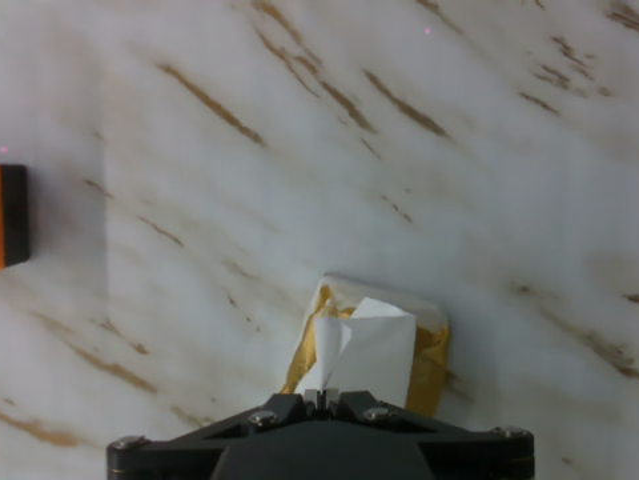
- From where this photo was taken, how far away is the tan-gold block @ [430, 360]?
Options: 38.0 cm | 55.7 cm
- 38.0 cm
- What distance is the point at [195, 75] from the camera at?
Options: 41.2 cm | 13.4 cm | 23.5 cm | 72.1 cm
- 41.2 cm
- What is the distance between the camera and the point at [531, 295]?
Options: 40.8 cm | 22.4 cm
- 40.8 cm
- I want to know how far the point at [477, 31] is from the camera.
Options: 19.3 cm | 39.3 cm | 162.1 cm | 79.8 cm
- 39.3 cm
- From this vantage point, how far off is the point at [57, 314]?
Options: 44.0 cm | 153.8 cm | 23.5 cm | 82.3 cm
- 44.0 cm
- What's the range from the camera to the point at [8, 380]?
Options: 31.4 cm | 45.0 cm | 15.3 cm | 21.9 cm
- 45.0 cm
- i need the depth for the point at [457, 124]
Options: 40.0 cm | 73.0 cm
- 40.0 cm
